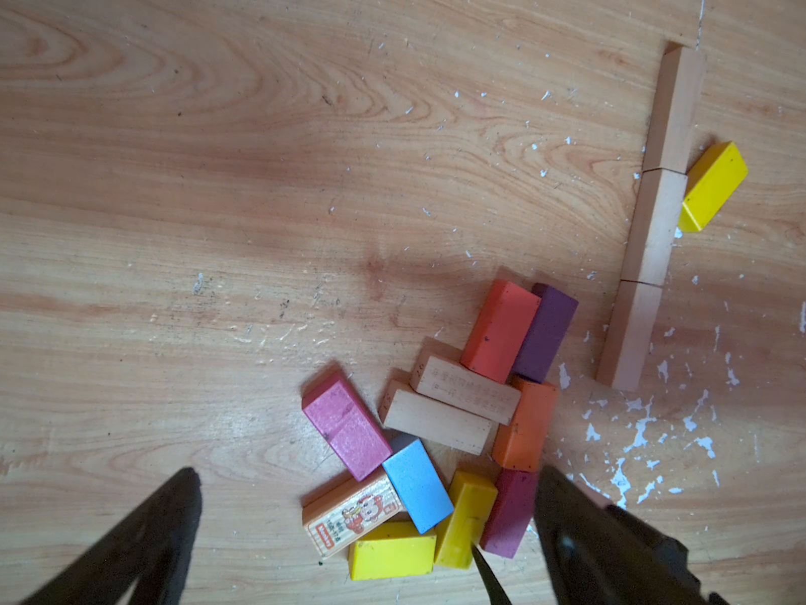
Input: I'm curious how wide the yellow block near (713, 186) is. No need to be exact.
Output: Close to 3 centimetres.
